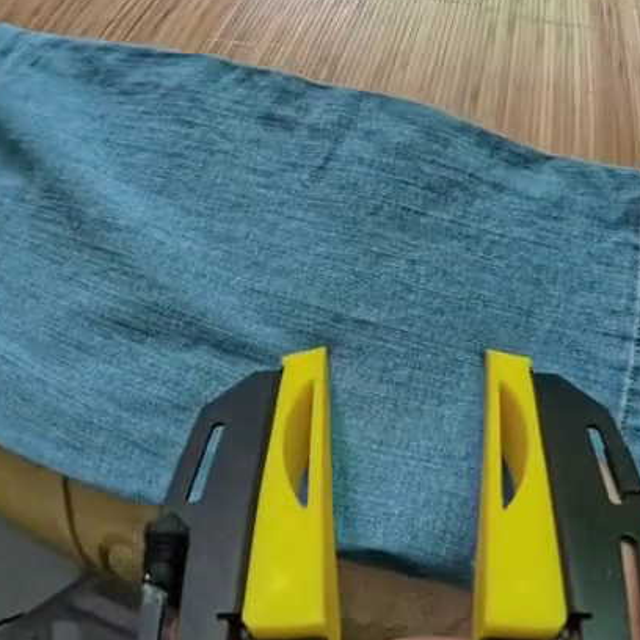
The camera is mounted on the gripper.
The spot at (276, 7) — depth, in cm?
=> Around 26.3cm.
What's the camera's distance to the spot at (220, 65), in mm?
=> Around 242mm.
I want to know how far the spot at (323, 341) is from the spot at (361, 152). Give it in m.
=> Around 0.095m.
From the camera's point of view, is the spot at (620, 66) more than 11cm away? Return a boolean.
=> True
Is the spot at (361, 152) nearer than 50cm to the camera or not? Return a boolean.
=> True
